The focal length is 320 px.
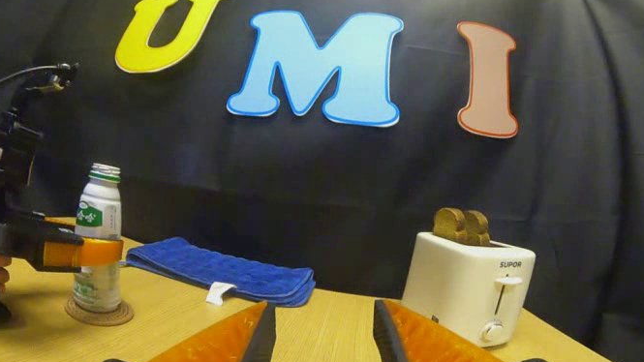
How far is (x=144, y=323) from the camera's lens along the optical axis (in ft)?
0.930

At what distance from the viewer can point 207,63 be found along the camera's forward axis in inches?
23.76

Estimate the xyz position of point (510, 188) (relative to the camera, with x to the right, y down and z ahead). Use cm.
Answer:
(37.0, 1.8, 52.9)

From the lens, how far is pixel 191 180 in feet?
1.922

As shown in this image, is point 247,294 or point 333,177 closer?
point 247,294

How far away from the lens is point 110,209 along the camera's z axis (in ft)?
0.827

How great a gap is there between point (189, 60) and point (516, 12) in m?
0.824

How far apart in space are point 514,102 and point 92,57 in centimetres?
104.5

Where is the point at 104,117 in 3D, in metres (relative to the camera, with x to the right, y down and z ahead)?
(-0.522, -0.169, 0.596)

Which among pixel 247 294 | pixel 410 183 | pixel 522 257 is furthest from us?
pixel 410 183

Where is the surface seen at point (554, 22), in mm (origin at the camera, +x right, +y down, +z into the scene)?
(613, -463, 535)

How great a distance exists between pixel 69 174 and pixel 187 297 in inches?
20.37

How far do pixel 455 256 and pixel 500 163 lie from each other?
305 millimetres

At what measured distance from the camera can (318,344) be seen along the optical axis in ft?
1.080

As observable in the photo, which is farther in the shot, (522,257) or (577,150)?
(577,150)

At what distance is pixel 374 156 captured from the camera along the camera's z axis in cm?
55.6

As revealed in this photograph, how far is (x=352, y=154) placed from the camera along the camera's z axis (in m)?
0.560

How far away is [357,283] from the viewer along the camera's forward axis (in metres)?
0.549

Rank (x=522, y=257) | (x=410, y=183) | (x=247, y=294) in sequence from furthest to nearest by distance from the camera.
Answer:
(x=410, y=183)
(x=247, y=294)
(x=522, y=257)

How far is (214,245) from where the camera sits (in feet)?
1.919

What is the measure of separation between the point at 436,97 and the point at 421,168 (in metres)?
0.164

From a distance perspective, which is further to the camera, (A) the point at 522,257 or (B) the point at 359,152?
(B) the point at 359,152

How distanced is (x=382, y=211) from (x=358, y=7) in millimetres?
514
